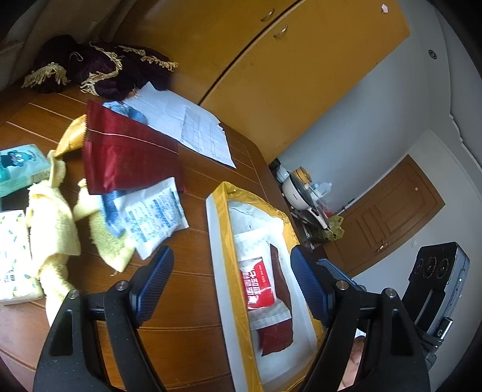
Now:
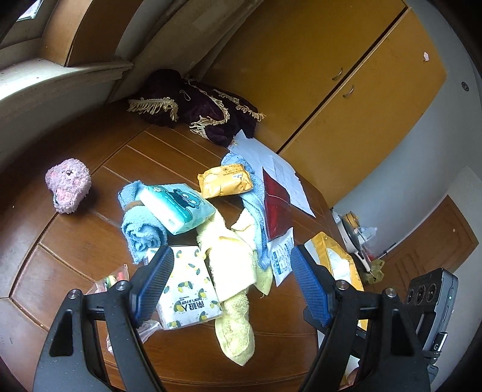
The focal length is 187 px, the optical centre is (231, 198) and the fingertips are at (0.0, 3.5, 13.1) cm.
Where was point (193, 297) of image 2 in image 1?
[7, 268]
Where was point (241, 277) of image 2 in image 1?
[48, 243]
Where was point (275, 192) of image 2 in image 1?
[117, 129]
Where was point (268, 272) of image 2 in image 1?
[125, 239]
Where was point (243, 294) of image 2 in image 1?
[49, 265]
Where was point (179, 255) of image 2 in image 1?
[2, 221]
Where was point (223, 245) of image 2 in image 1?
[41, 205]
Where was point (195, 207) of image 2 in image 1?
[18, 165]
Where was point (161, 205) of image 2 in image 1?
out of view
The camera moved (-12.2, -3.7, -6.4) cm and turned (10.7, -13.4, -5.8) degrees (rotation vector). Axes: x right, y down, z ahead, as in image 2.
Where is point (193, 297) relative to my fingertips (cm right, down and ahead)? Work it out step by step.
In image 1: (7, 268)
Lens distortion: too large to triangulate
Estimated depth ≈ 13.7 cm
Right of the camera ≈ -3.2 cm
Down from the camera ≈ 8.2 cm
From the fingertips = (right, down, depth) − fingertips = (-3.2, 8.2, 13.7) − (0.0, 3.5, 13.1) = (-3.2, 4.7, 0.6) cm
Would the fingertips close on that exact spot? no
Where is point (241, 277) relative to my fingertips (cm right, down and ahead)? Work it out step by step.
In image 1: (48, 243)
Lens distortion: too large to triangulate
Estimated depth ≈ 15.8 cm
Right of the camera ≈ 0.9 cm
Down from the camera ≈ 7.1 cm
From the fingertips = (right, down, depth) − fingertips = (0.9, 7.1, 15.8) − (0.0, 3.5, 13.1) = (0.9, 3.6, 2.7) cm
Would the fingertips close on that exact spot? no
